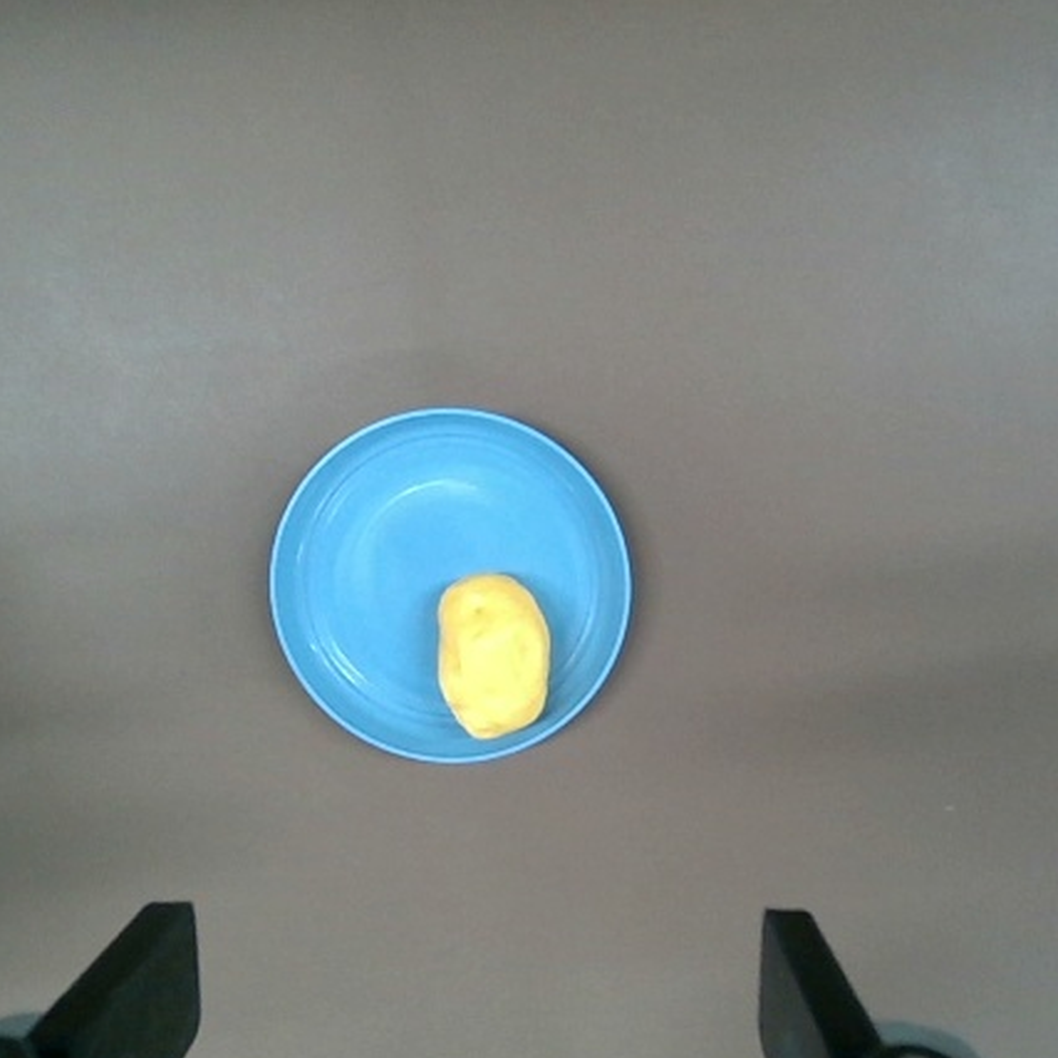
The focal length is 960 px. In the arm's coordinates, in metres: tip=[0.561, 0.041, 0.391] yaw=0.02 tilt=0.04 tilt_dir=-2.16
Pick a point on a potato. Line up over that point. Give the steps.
Potato: at (491, 623)
Where the gripper would land: (539, 585)
Offset right in the image: about -0.024 m
Offset up in the image: about -0.014 m
Image right, in the arm's axes = (cos(yaw), sin(yaw)) = (cos(0.02), sin(0.02)) = (1.000, 0.020)
Image up, in the arm's axes = (-sin(yaw), cos(yaw)) = (-0.020, 1.000)
Move = offset right * image right + offset up * image up = -0.024 * (1.000, 0.020) + (-0.014) * (-0.020, 1.000) = (-0.024, -0.014) m
New position = tip + move = (0.561, 0.041) + (-0.024, -0.014) = (0.537, 0.027) m
Distance to move = sqrt((-0.024)^2 + (-0.014)^2) = 0.028 m
Lined up before the move (within 0.02 m)? 0.028 >= 0.02, so no
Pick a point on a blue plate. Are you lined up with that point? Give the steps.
Blue plate: at (432, 499)
Where the gripper would land: (539, 585)
Offset right in the image: about -0.059 m
Offset up in the image: about 0.050 m
Image right, in the arm's axes = (cos(yaw), sin(yaw)) = (cos(0.02), sin(0.02)) = (1.000, 0.020)
Image up, in the arm's axes = (-sin(yaw), cos(yaw)) = (-0.020, 1.000)
Move = offset right * image right + offset up * image up = -0.059 * (1.000, 0.020) + 0.050 * (-0.020, 1.000) = (-0.060, 0.049) m
New position = tip + move = (0.561, 0.041) + (-0.060, 0.049) = (0.501, 0.090) m
Distance to move = sqrt((-0.060)^2 + 0.049^2) = 0.077 m
Lined up (within 0.02 m)? 0.077 >= 0.02, so no
